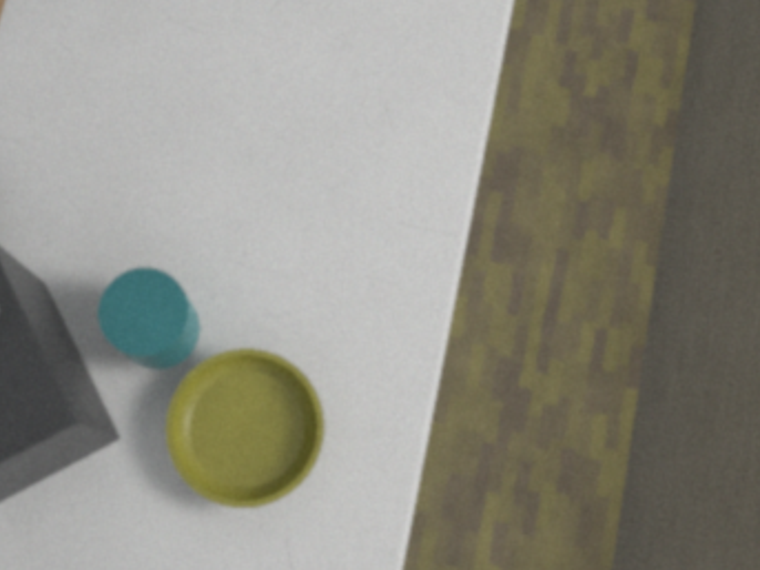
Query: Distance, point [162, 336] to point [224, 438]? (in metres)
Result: 0.05
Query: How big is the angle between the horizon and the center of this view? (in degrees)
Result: 76
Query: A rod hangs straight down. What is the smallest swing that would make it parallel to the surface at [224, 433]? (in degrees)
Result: 90
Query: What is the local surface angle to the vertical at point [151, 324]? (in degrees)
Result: 90
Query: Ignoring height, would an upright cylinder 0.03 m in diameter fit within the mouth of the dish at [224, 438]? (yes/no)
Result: Yes
